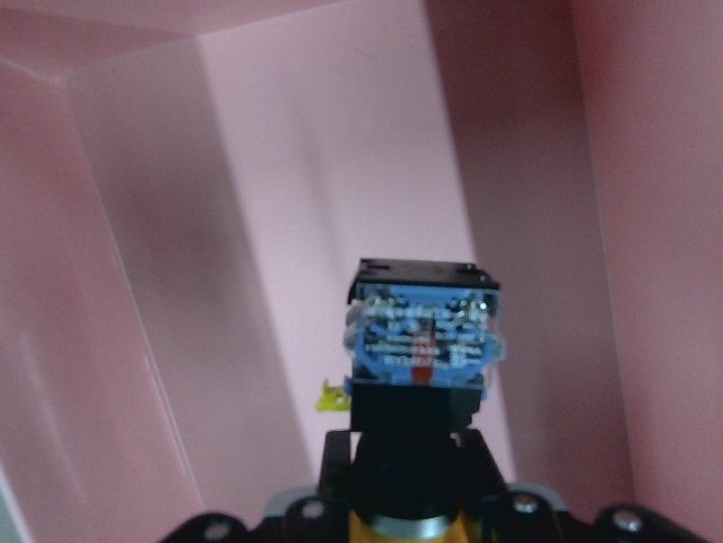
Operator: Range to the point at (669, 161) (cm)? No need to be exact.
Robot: 18 cm.
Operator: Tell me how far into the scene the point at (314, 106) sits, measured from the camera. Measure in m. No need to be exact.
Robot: 0.22 m.
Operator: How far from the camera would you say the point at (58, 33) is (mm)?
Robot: 184 mm.
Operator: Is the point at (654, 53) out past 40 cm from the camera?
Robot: No.
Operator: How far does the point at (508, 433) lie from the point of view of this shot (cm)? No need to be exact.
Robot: 26 cm.
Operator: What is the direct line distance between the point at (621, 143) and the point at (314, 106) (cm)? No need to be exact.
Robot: 13 cm.
